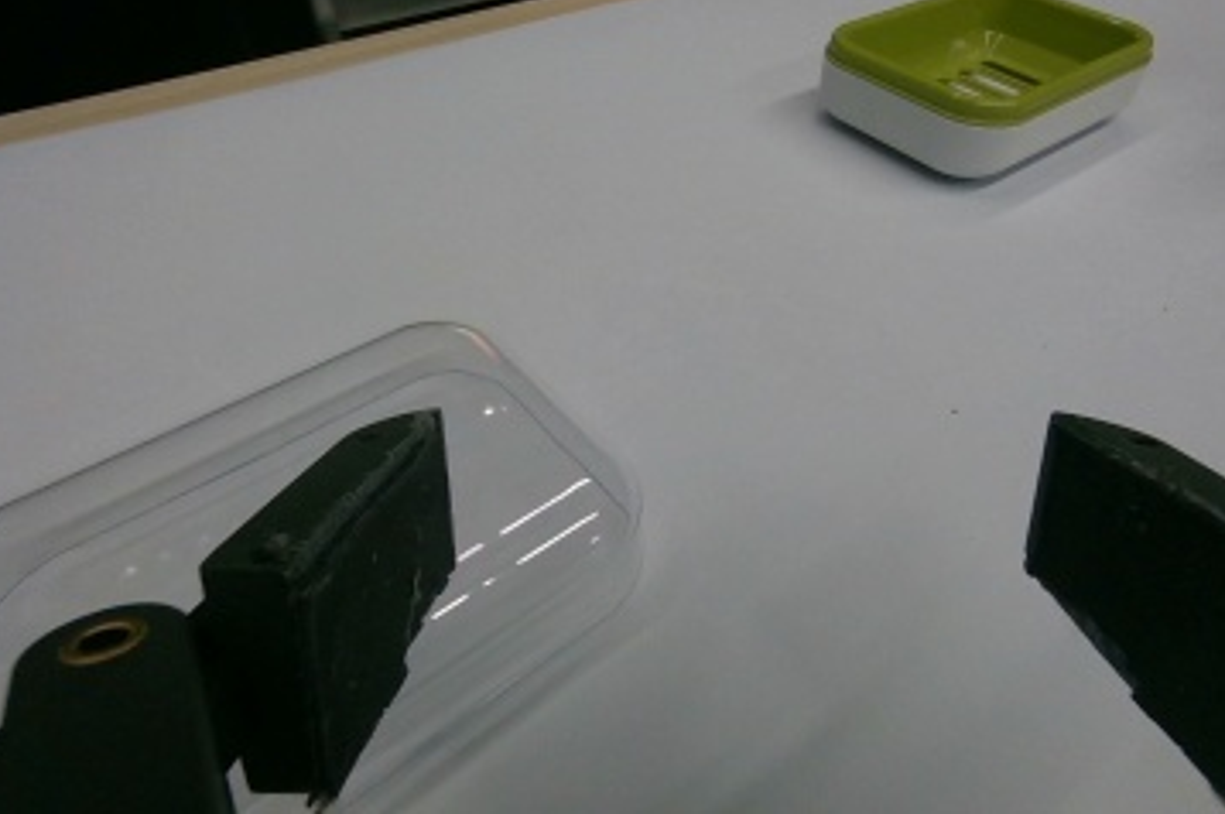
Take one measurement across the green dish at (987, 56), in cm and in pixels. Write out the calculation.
Actual size: about 13.1 cm
Opposite edges: (833, 59), (1148, 59)
Size in pixels = 1148 - 833 = 315 px
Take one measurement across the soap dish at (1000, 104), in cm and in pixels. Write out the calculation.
Actual size: about 13.4 cm
Opposite edges: (822, 85), (1137, 85)
Size in pixels = 1137 - 822 = 315 px
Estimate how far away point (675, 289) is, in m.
0.253
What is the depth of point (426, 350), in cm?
22.8
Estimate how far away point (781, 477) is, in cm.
20.0
